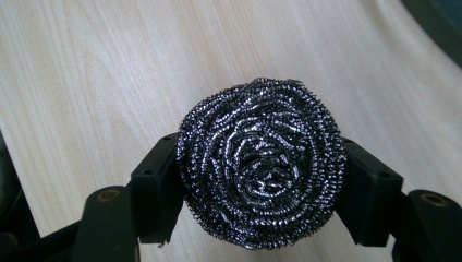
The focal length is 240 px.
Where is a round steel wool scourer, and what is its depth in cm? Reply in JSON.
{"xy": [262, 158], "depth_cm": 6.1}
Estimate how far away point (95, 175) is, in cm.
13.7
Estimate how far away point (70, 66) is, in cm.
13.9
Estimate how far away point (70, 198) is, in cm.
13.8
